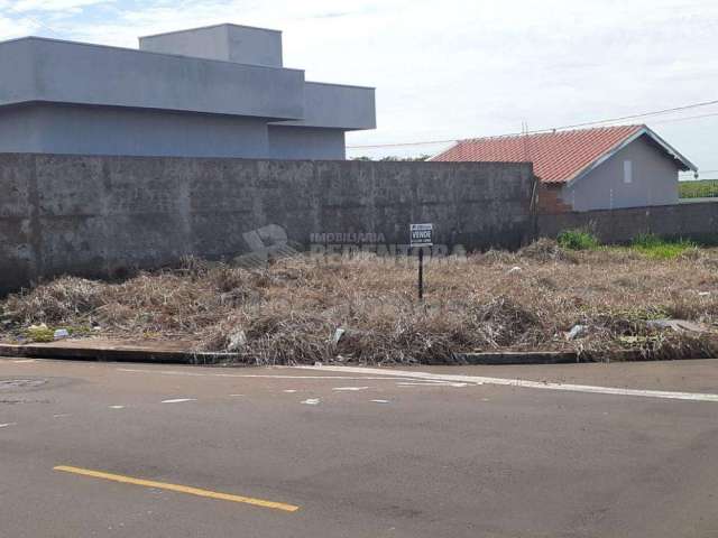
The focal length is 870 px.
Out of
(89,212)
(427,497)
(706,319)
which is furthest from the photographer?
(89,212)

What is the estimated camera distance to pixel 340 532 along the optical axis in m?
5.50

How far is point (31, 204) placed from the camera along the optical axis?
17.7m

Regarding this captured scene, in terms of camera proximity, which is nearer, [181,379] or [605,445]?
[605,445]

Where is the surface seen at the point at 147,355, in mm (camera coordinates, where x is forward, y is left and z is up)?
(13734, 3335, -1371)

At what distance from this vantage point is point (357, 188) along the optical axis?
2495 centimetres

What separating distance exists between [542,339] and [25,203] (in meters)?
10.7

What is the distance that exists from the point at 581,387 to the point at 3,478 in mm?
6671

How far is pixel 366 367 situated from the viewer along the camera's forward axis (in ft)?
41.8

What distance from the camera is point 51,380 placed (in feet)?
38.5

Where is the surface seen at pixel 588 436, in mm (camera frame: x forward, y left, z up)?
(7812, -2058, -1505)

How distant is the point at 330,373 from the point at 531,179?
19.4 m

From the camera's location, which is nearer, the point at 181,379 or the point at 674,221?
the point at 181,379

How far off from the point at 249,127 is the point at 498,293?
56.6 feet

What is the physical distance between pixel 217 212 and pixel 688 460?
1582 centimetres

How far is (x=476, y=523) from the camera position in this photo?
562cm

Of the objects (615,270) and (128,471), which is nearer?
(128,471)

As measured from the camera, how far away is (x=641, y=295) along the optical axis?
1606 cm

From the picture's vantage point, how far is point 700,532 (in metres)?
5.42

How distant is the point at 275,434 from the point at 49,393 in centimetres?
392

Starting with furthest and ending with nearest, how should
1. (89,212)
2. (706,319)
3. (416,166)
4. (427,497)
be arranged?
(416,166), (89,212), (706,319), (427,497)

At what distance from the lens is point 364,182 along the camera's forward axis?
82.4 feet

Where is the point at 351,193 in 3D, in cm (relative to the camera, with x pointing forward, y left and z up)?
(2480, 21, 216)
